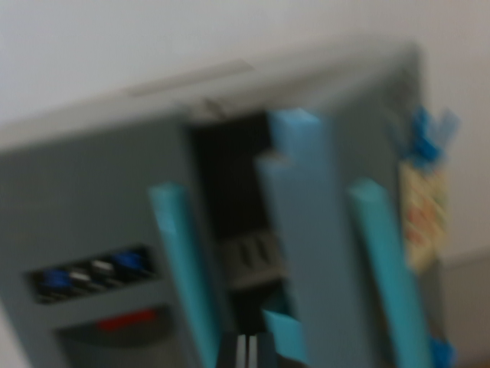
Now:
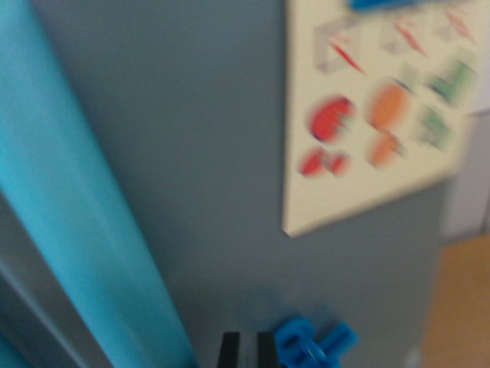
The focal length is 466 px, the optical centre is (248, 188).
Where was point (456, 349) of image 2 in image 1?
out of view
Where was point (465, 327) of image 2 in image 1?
out of view
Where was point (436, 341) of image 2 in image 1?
out of view
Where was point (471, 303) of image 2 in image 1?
out of view
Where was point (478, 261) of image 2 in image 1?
out of view
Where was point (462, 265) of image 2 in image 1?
out of view
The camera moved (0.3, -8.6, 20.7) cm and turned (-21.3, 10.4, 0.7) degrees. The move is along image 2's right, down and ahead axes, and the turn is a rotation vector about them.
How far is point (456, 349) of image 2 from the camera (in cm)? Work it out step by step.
Match in image 1: out of view, so can't triangulate
Depth by eye ~ 47.0 cm
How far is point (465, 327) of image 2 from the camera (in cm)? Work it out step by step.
Match in image 1: out of view, so can't triangulate
Depth by eye ~ 48.4 cm
